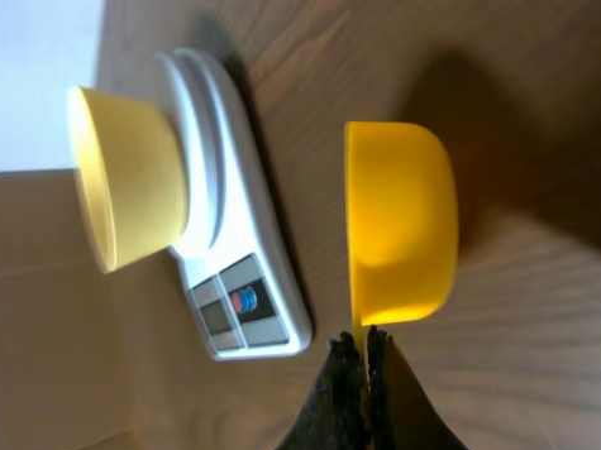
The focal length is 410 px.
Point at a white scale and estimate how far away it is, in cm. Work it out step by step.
Location: (239, 283)
Edges: (169, 54), (262, 356)
Span in the image = √((262 - 169)² + (356 - 54)²) = 316 px
True span ≈ 19.5 cm
Depth = focal length · true span / span in the image = 410 · 19.5 / 316 = 25.3 cm
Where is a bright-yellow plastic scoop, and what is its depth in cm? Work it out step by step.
Location: (400, 183)
Edges: (399, 122), (405, 320)
Span in the image = √((405 - 399)² + (320 - 122)²) = 198 px
True span ≈ 5.5 cm
Depth = focal length · true span / span in the image = 410 · 5.5 / 198 = 11.4 cm
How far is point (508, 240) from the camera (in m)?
0.132
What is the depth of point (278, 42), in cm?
21.9
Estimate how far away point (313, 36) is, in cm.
19.5
